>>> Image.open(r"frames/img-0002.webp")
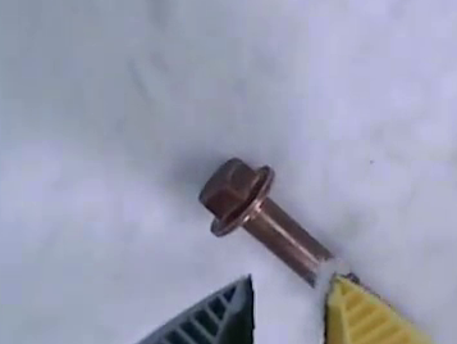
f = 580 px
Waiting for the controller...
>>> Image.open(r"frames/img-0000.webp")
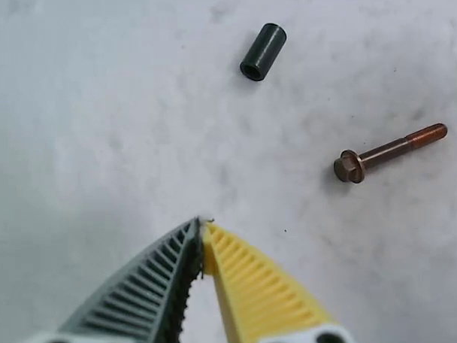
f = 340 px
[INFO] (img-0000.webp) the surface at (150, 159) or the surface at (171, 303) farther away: the surface at (150, 159)
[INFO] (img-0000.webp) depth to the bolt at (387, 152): 0.186 m
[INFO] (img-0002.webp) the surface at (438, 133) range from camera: 0.134 m
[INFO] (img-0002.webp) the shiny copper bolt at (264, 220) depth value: 0.134 m
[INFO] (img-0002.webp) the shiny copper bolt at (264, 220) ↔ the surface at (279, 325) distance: 0.038 m
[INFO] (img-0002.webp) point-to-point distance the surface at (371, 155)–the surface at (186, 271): 0.055 m
